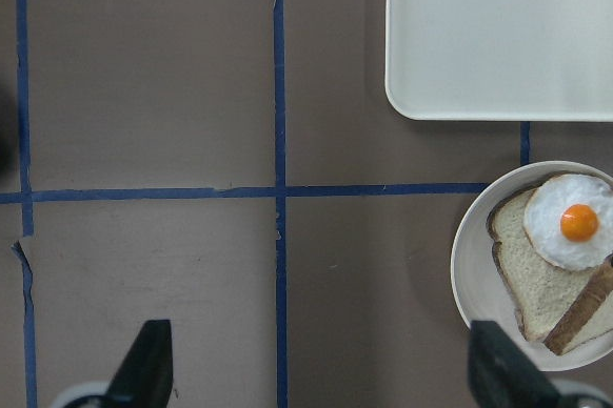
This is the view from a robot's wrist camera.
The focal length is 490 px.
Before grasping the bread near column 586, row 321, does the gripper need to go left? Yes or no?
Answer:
No.
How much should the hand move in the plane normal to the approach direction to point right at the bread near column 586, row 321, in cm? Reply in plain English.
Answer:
Go 26.9 centimetres right and 12.6 centimetres down.
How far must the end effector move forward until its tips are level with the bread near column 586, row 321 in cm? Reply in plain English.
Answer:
27.9 centimetres along the approach axis.
